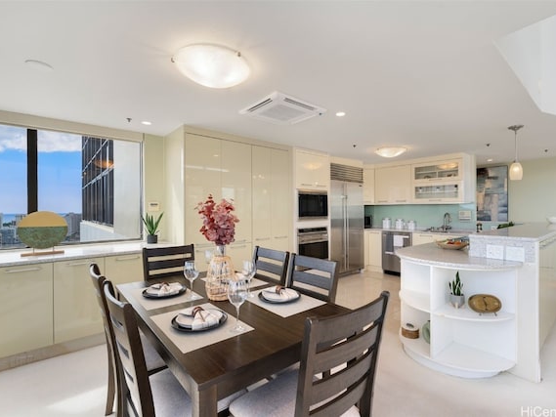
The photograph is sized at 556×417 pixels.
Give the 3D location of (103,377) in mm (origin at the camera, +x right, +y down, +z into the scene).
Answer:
(-1378, 1338, 2190)

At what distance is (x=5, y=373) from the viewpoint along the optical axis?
7.44 ft

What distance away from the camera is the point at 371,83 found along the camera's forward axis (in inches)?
79.8

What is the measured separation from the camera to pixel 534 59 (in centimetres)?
215

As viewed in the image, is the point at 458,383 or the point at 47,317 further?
the point at 47,317

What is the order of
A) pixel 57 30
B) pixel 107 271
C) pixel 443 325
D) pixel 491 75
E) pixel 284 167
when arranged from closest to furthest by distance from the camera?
pixel 57 30, pixel 491 75, pixel 443 325, pixel 107 271, pixel 284 167

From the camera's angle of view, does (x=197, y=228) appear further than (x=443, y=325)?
Yes

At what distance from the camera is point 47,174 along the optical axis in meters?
3.07

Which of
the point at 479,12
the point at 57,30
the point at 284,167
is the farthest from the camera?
the point at 284,167

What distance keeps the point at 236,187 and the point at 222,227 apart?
1.93m

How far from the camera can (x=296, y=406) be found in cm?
90

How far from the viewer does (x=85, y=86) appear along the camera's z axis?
2.15 m

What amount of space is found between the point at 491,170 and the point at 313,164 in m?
4.03

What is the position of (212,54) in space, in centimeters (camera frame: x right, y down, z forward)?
(-37, -89, 157)

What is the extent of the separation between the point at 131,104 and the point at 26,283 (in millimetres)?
1784

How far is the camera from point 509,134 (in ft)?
11.0

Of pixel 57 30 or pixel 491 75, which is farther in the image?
pixel 491 75

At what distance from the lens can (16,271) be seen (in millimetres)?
2338

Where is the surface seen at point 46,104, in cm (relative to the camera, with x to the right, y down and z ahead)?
(-209, -95, 253)

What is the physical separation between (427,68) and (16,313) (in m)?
3.73

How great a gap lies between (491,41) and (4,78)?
323 cm

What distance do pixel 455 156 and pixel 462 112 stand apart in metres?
2.34

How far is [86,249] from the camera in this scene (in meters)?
2.93
